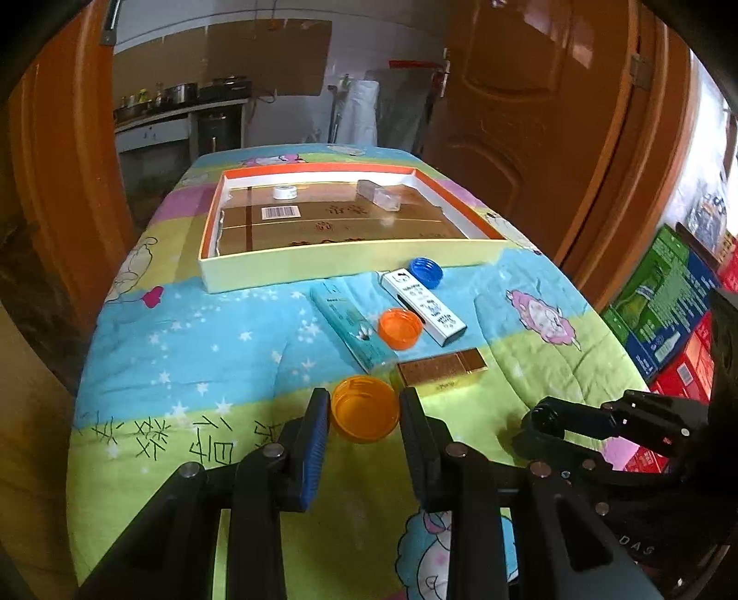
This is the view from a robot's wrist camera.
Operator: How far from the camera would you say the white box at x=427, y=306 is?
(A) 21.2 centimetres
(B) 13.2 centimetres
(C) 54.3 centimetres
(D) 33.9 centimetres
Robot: A
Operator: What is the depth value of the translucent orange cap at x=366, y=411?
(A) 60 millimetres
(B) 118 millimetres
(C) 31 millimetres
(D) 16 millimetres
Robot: B
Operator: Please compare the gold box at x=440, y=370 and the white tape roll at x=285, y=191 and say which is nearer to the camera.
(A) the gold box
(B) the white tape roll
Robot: A
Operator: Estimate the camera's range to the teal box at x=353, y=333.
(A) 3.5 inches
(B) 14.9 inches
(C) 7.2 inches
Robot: C
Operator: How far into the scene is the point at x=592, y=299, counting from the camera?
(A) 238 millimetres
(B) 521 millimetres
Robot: B
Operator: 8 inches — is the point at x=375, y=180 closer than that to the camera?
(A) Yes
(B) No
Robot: B
